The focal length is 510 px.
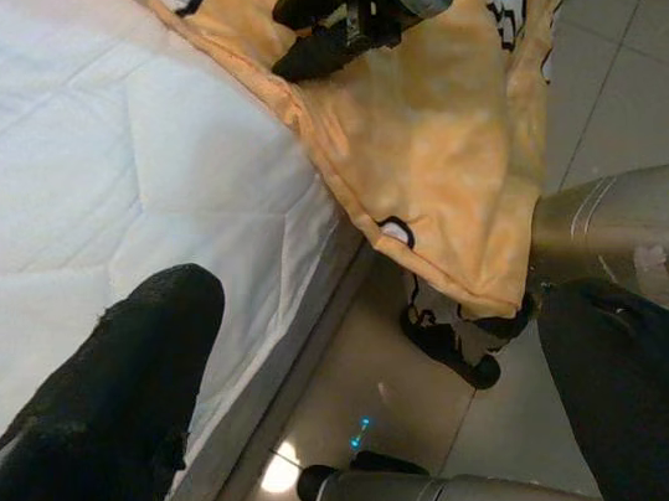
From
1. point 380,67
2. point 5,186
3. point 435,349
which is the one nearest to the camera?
point 5,186

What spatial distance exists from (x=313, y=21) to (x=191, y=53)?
3.06 inches

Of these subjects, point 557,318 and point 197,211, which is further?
point 197,211

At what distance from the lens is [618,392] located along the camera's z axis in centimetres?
7.3

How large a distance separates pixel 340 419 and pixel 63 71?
665mm

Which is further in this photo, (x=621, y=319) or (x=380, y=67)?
(x=380, y=67)

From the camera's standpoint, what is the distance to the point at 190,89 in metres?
0.305

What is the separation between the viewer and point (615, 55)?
107.3 cm

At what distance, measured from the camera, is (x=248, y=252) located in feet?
1.021

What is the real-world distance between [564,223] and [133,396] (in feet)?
1.232

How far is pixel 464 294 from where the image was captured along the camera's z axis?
0.370 metres

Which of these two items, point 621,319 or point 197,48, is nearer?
point 621,319

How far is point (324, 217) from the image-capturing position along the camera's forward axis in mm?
358

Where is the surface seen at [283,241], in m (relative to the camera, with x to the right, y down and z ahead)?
(-0.033, -0.006, 0.331)

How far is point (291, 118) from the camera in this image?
0.314m

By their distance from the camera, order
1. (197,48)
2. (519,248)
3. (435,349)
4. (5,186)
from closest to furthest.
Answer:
(5,186) → (197,48) → (519,248) → (435,349)

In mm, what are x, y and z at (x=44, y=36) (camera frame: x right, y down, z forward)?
(-174, -128, 302)

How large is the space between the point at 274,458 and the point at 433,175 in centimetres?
58.3

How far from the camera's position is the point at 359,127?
1.110ft

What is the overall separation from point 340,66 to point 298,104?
0.111 ft

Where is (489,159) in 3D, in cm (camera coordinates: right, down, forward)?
(11.9, -7.0, 38.8)

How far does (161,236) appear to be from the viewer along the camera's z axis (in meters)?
0.282

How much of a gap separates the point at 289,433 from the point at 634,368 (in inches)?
30.94
